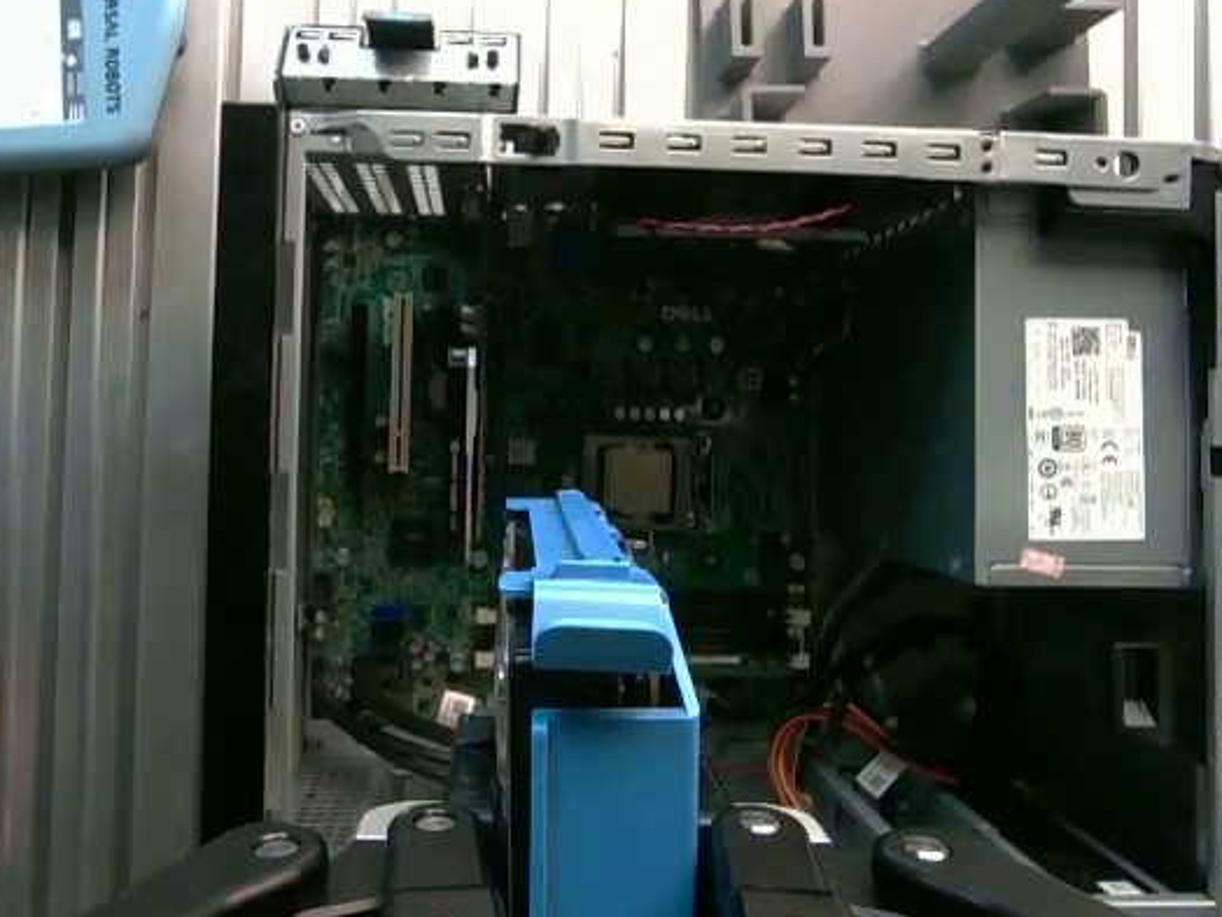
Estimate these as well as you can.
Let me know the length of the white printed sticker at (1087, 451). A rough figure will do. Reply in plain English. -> The actual length of the white printed sticker at (1087, 451) is close to 3 inches.
